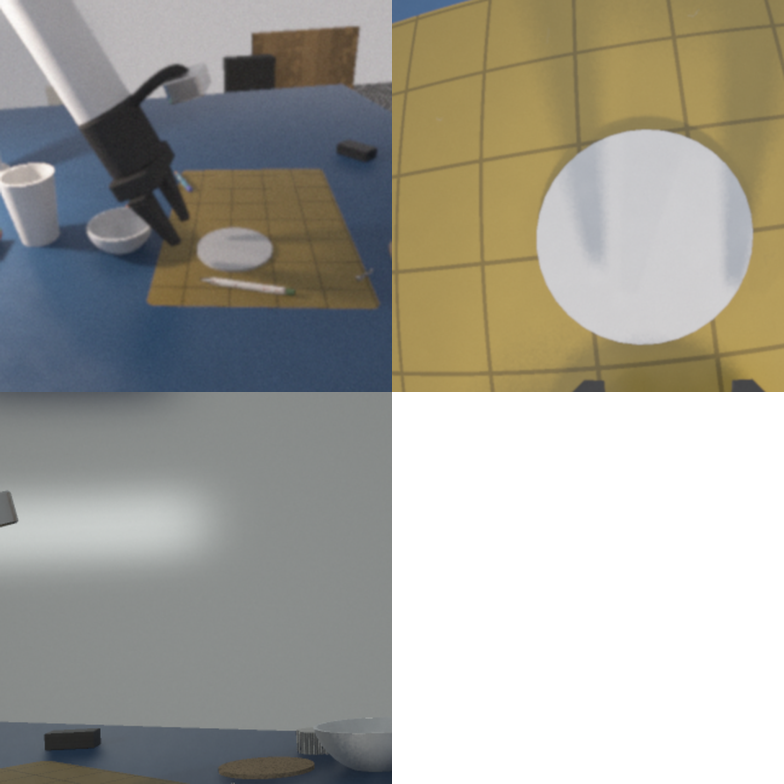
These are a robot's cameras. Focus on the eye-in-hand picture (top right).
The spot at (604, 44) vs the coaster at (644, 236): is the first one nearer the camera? No
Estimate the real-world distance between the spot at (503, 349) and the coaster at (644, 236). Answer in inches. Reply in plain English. Straight-line distance, the spot at (503, 349) to the coaster at (644, 236): 3.3 in.
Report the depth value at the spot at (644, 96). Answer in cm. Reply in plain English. The distance between the lens and the spot at (644, 96) is 23.2 cm.
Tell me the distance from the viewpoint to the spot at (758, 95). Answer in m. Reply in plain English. The camera is separated from the spot at (758, 95) by 0.218 m.
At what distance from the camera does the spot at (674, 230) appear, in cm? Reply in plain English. In camera coordinates, the spot at (674, 230) has a depth of 20.8 cm.
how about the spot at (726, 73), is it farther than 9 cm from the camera Yes
